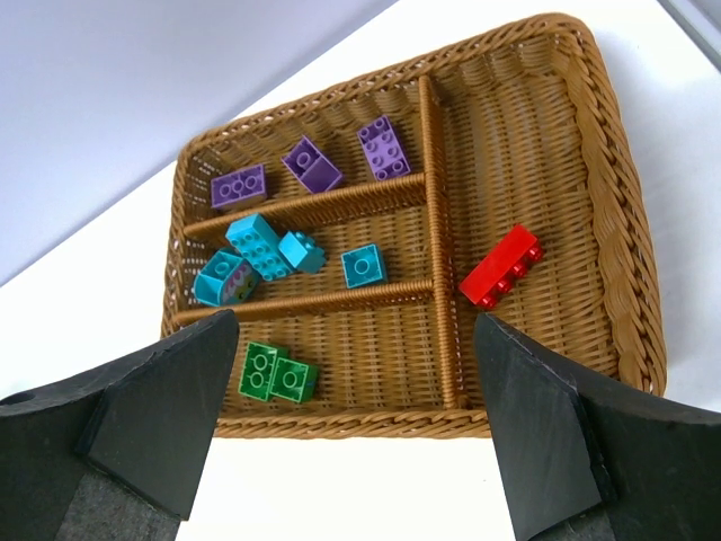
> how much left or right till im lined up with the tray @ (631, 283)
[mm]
right 162mm
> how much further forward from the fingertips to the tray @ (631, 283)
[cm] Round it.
8cm
